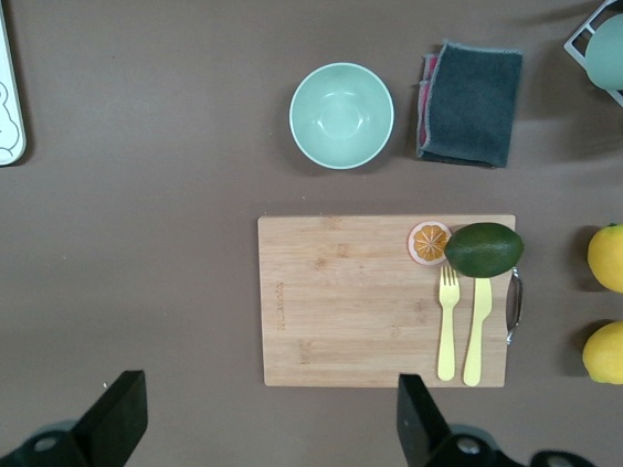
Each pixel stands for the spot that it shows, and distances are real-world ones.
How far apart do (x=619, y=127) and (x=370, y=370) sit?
1.460 ft

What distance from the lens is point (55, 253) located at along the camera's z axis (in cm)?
59.5

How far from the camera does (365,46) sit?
530mm

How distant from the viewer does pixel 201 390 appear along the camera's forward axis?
2.035 ft

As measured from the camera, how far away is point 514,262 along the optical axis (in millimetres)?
498

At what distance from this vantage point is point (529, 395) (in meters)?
0.60

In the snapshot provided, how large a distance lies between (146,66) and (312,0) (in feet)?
0.75

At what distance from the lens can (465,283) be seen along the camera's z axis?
55.9cm

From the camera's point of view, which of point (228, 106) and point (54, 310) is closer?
point (228, 106)

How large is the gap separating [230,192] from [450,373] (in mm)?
383

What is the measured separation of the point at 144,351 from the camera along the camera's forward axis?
61.4cm

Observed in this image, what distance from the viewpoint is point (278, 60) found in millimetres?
537

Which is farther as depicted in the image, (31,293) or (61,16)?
(31,293)

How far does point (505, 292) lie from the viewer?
564 mm

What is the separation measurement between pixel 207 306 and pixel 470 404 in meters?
0.40

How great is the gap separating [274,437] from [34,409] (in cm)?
36.7

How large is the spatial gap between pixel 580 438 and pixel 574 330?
0.16 m

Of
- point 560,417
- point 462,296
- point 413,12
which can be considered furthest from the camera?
point 560,417

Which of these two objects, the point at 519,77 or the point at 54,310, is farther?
the point at 54,310

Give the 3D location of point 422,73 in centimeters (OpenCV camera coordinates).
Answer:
(13.9, -20.0, 53.2)

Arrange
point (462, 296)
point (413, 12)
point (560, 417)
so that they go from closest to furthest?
point (413, 12) < point (462, 296) < point (560, 417)

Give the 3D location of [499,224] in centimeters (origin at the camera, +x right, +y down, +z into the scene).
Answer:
(22.3, -1.1, 50.8)

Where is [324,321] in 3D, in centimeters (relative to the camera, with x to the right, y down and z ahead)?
(1.7, 11.9, 58.0)
